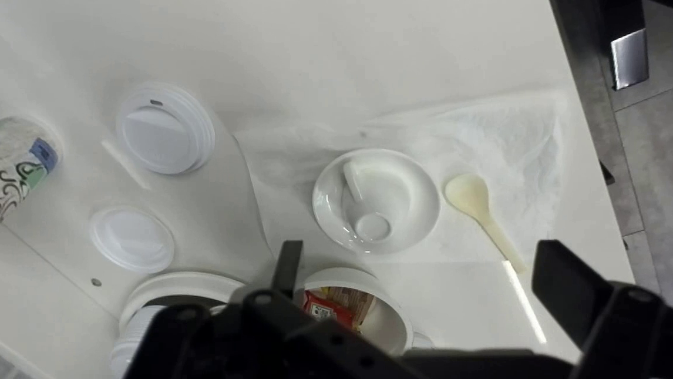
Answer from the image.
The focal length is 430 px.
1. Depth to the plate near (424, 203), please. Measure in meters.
~0.396 m.
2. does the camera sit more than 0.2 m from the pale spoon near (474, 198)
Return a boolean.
True
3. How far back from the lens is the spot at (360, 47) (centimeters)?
~34.0 cm.
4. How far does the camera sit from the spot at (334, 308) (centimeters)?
~46.4 cm.
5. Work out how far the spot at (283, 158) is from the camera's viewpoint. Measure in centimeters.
~40.2 cm.
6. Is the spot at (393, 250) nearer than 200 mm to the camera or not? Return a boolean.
False
